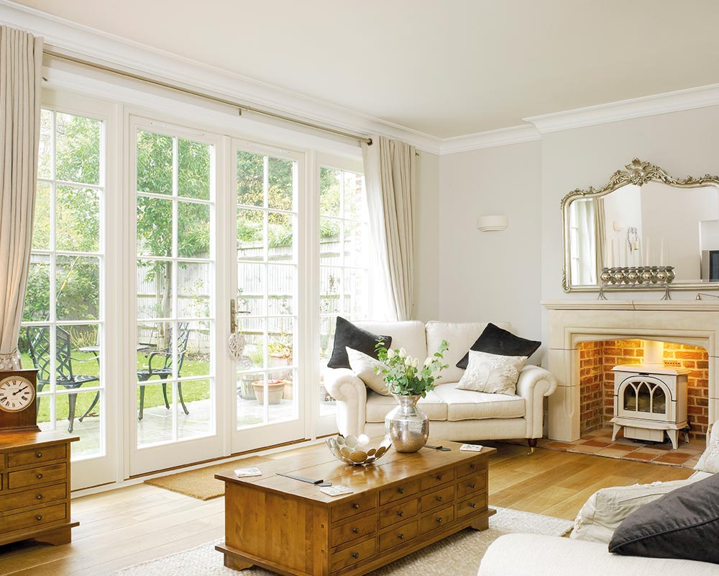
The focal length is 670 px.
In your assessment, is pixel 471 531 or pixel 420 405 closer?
pixel 471 531

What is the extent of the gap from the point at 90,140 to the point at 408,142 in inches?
120

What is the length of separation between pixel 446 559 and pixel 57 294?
257 cm

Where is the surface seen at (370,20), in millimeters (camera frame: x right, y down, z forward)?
(62, -1479, 3715)

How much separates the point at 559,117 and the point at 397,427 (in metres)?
3.46

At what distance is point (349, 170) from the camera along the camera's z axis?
5.77 m

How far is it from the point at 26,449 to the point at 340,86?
316 centimetres

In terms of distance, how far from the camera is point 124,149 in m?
4.14

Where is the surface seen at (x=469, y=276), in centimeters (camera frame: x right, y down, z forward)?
(104, -11, 638)

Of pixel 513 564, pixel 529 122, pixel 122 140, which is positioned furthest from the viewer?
pixel 529 122

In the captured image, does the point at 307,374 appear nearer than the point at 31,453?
No

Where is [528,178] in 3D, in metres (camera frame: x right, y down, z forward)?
(1.51, -0.97, 5.99)

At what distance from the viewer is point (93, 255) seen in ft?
13.2

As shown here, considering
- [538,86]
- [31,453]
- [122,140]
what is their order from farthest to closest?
[538,86], [122,140], [31,453]

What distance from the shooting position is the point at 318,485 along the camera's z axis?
269cm

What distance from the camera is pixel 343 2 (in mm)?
3494

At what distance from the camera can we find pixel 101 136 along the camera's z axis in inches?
160

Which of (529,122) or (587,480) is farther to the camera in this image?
(529,122)

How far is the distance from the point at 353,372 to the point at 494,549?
10.6ft

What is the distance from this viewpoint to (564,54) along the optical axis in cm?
424

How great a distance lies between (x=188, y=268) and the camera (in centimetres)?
455

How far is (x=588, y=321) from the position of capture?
5.35 m

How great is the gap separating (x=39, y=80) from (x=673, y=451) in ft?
16.1
